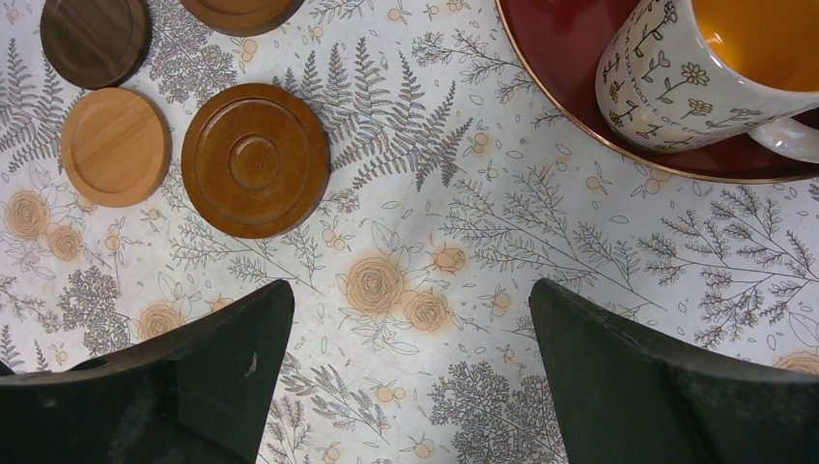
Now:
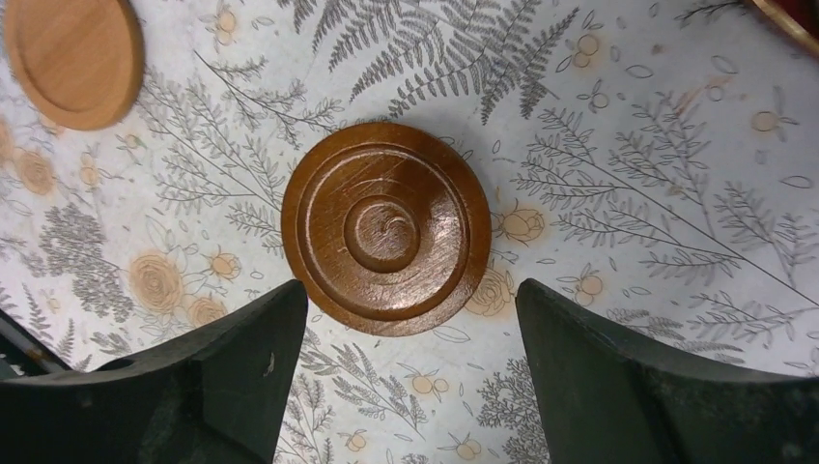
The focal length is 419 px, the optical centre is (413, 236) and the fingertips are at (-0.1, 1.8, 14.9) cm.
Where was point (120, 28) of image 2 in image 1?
[156, 133]
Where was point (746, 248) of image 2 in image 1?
[598, 265]
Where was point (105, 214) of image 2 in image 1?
[123, 273]
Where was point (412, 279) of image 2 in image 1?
[374, 308]
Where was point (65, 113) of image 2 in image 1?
[101, 194]
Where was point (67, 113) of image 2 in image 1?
[102, 194]
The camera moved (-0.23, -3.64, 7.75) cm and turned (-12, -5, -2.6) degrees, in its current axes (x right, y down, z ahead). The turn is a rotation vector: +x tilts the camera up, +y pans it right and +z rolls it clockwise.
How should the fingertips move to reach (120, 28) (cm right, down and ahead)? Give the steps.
Same point in image 1: (156, 133)
Lens distortion: small
Corrected for the turn = (156, 133) rotated by (12, 5, 2.6) degrees = (193, 30)
Disparity in x = 193 - 120 = 73 px
Pixels from centre = 193 - 413 = -220 px
Depth = (focal length · move right - pixels from centre · move ahead) / disparity = (419 · (-0.23) - (-220) · 7.75) / 73 = (-96.37 - (-1705)) / 73 = 1608.63 / 73 = 22.0 cm
Right of the camera ≈ -15.7 cm
Down from the camera ≈ -11.1 cm
Offset = (right, down, depth) - fingertips = (-15.7, -11.1, 22.0) - (-0.1, 1.8, 14.9) = (-15.6, -12.9, 7.1) cm
Between the fingers? no
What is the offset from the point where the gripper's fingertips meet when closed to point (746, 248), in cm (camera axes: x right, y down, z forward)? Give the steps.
Same point in image 1: (598, 265)
Lens distortion: small
Corrected for the turn = (598, 265) rotated by (12, 5, 2.6) degrees = (645, 186)
Disparity in x = 645 - 746 = -101 px
Pixels from centre = 645 - 413 = 232 px
Depth = (focal length · move right - pixels from centre · move ahead) / disparity = (419 · (-0.23) - 232 · 7.75) / (-101) = (-96.37 - 1798) / (-101) = -1894.37 / (-101) = 18.8 cm
Right of the camera ≈ 15.1 cm
Down from the camera ≈ 0.6 cm
Offset = (right, down, depth) - fingertips = (15.1, 0.6, 18.8) - (-0.1, 1.8, 14.9) = (15.2, -1.2, 3.9) cm
Between the fingers? no
